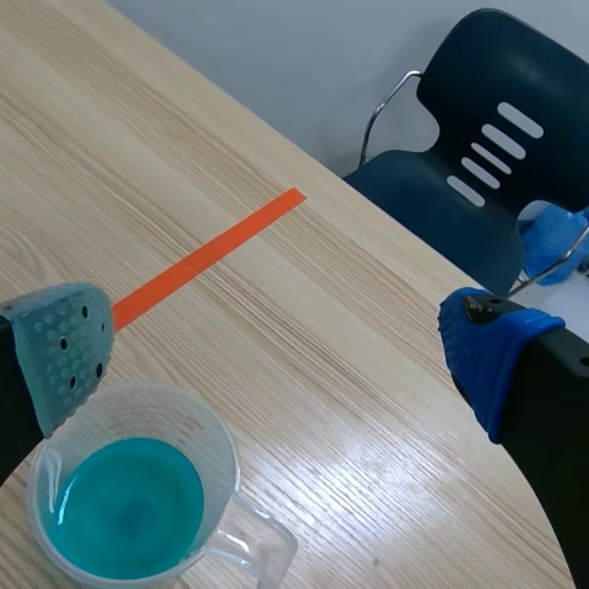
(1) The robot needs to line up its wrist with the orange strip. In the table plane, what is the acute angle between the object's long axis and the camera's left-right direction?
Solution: 53 deg
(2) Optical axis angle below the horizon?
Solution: 50 deg
